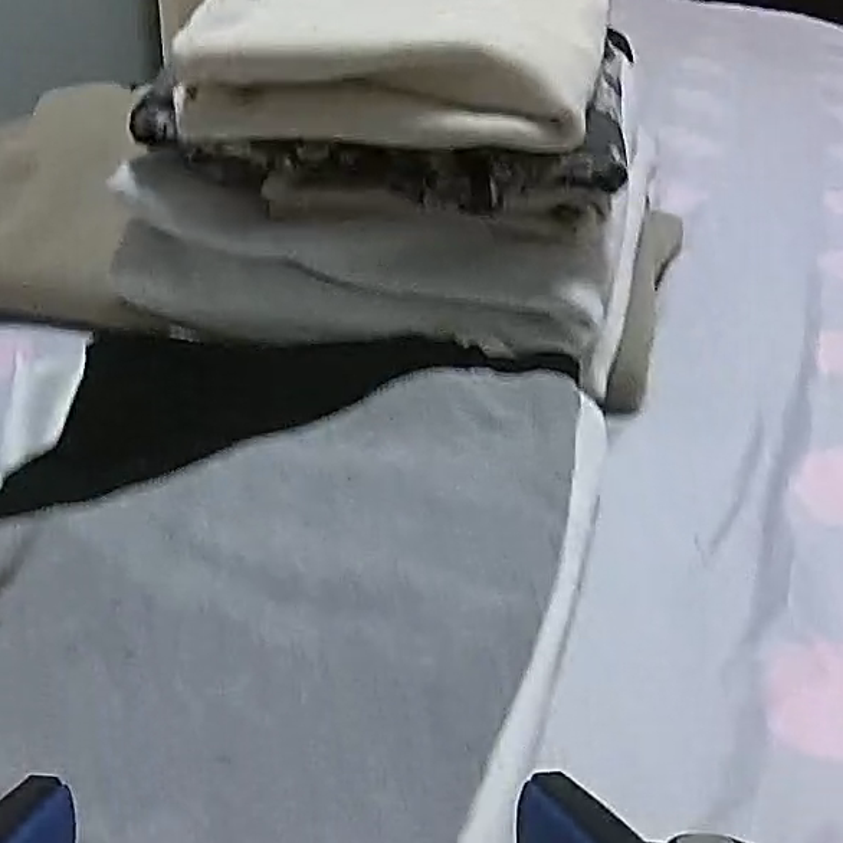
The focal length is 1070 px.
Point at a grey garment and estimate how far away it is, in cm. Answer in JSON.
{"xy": [268, 655], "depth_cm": 35.4}
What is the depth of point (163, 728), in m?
0.335
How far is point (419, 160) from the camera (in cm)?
48.5
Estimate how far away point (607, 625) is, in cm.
44.3
